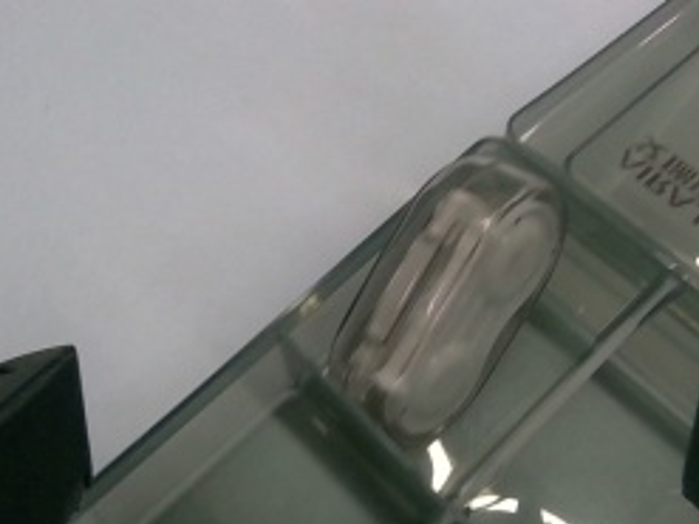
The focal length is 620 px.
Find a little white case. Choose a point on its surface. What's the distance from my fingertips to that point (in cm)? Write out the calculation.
Where the fingertips would meet: pixel (375, 375), depth ~ 11.2 cm
Little white case: pixel (451, 290), depth ~ 12.1 cm
Ahead = object depth - fingertip depth = 12.1 - 11.2 = 0.9 cm
Right of the fingertips ~ 1.6 cm
Down from the fingertips ~ -1.6 cm
Total distance = sqrt(ahead**2 + right**2 + down**2) = sqrt(0.9**2 + 1.6**2 + (-1.6)**2) = 2.4 cm
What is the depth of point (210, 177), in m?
0.184
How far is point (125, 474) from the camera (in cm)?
15.1
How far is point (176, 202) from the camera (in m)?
0.182
